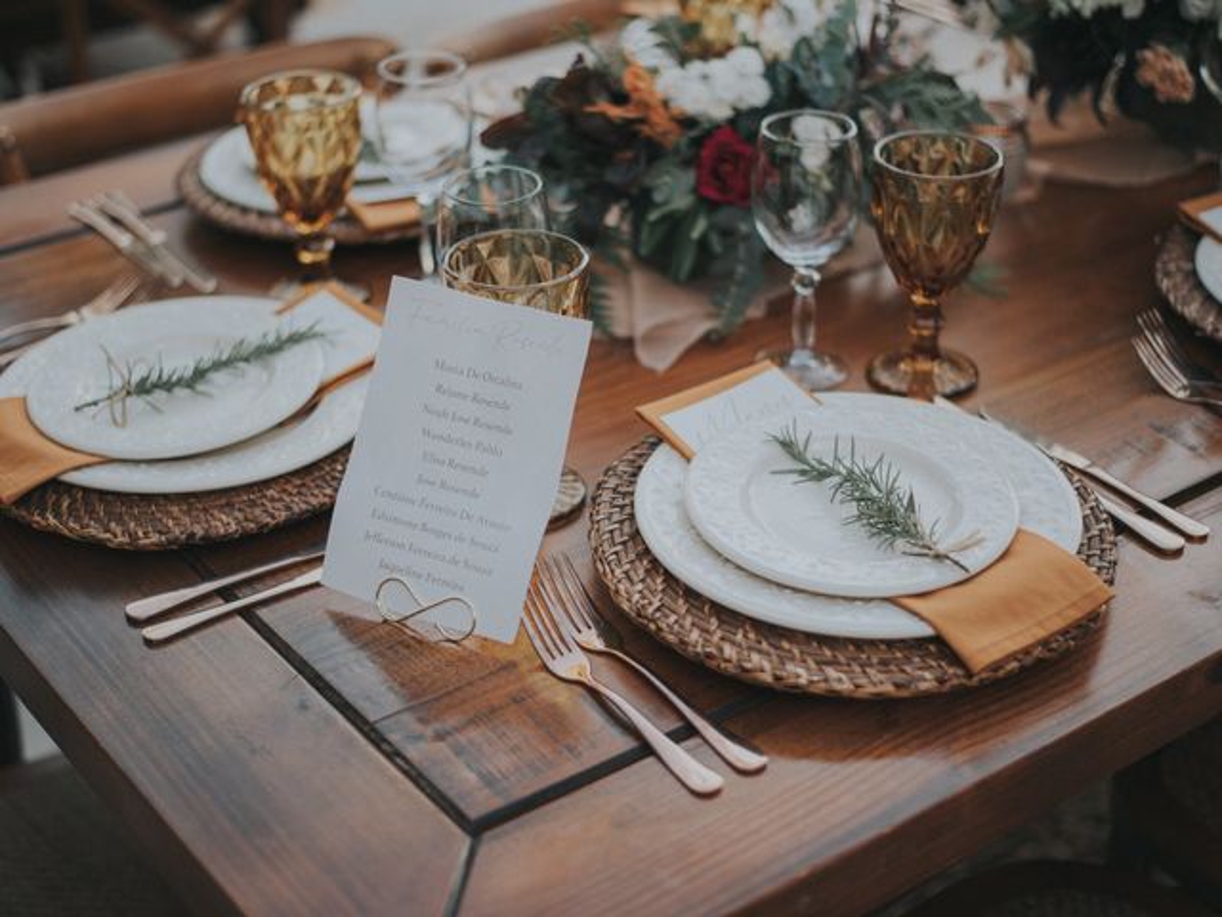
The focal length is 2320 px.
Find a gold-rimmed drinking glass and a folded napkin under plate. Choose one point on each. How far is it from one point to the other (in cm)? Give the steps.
Gold-rimmed drinking glass: at (533, 287), depth ≈ 140.7 cm
Folded napkin under plate: at (951, 610), depth ≈ 134.3 cm
Gap across the image ≈ 31.0 cm
Depth gap = 140.7 − 134.3 = 6.4 cm
Total distance = √(gap across the image² + depth gap²) = √(31.0² + 6.4²) = 31.7 cm
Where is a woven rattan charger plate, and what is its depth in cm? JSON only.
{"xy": [785, 644], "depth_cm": 134.8}
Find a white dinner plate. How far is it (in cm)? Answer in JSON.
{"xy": [837, 612], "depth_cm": 135.1}
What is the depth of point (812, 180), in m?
1.621
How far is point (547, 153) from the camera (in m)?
1.883
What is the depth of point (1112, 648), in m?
1.374
